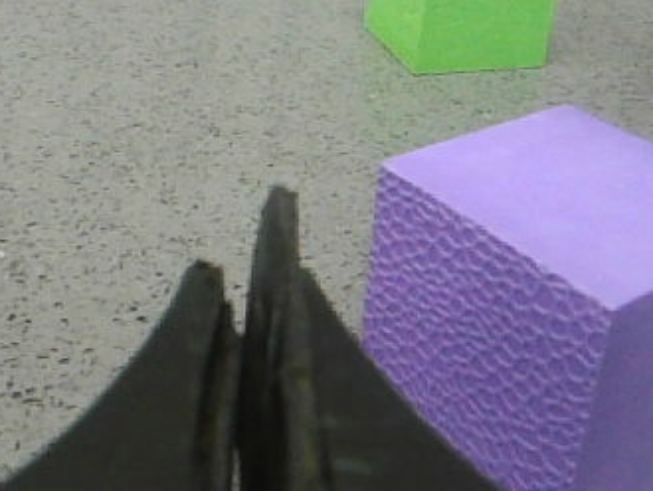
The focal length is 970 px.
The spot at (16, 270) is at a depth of 261mm.
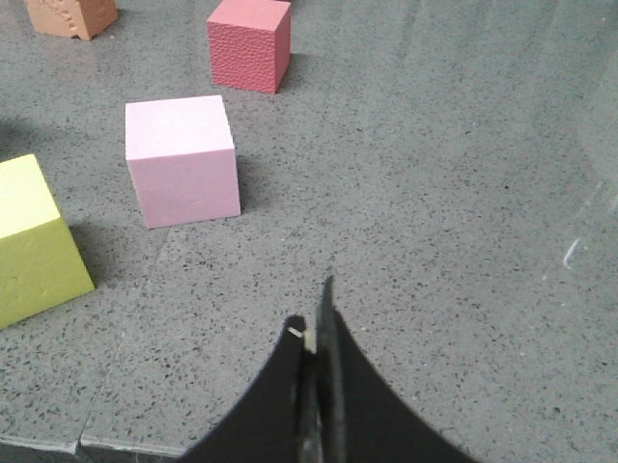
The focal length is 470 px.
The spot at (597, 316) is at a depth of 287mm.
